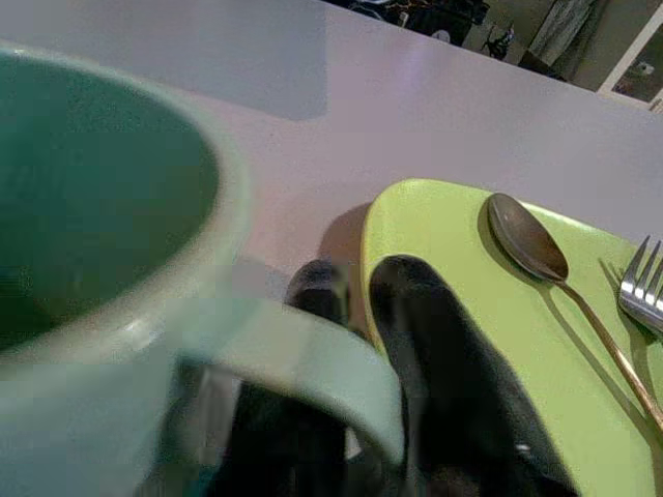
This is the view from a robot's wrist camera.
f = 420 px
> Quick one: the point at (286,113) or the point at (478,202), which is farther out from the camera?
the point at (286,113)
> Which one is more distant from the lens: the point at (510,377) or the point at (617,373)?
the point at (617,373)
> So which is further, the point at (540,433) or the point at (516,315)?
the point at (516,315)
> From the camera, how far is the point at (396,249)?
18.7 centimetres
> How far are the point at (617,373) and the point at (478,202) from each other?
10.4 centimetres
> Can you measure the point at (286,113) to the point at (510,377)?
24.2 centimetres
> distance the point at (540,433) and the point at (516,315)
13.7 centimetres
